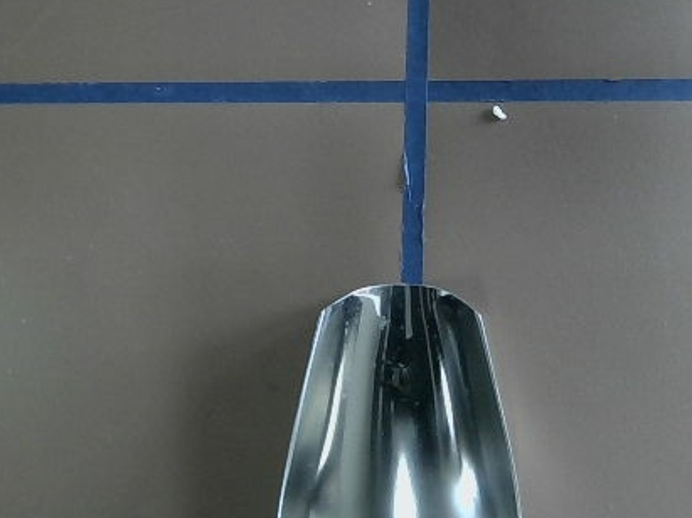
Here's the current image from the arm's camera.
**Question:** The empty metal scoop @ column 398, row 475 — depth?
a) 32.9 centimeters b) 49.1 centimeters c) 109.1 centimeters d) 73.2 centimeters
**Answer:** a)

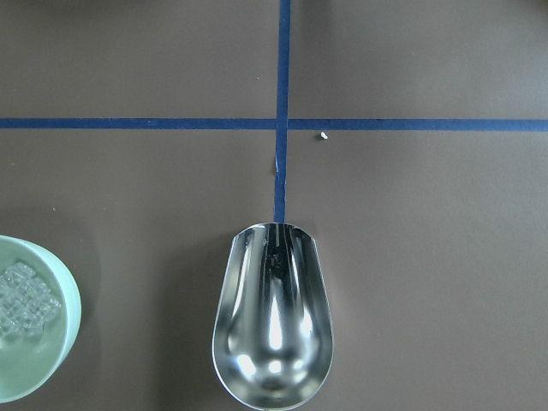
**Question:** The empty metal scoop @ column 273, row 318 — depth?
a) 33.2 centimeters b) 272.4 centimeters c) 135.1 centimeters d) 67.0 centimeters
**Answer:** a)

